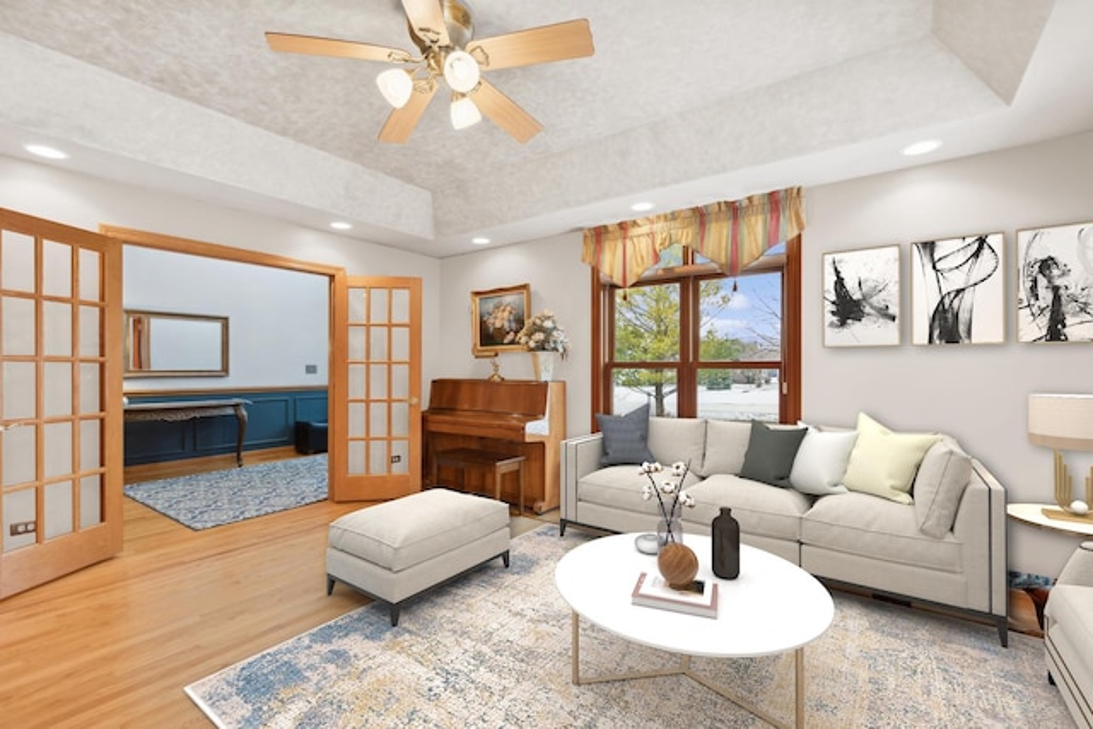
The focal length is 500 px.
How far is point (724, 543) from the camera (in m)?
2.002
